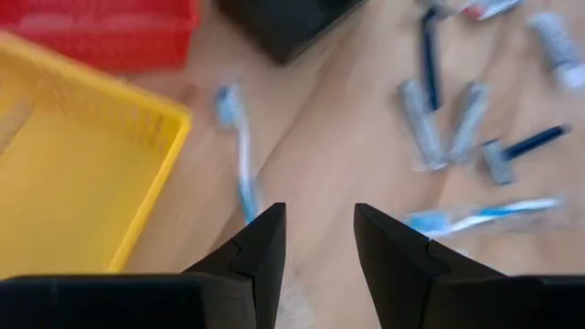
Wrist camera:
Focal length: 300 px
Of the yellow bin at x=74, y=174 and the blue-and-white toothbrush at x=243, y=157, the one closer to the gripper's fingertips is the blue-and-white toothbrush.
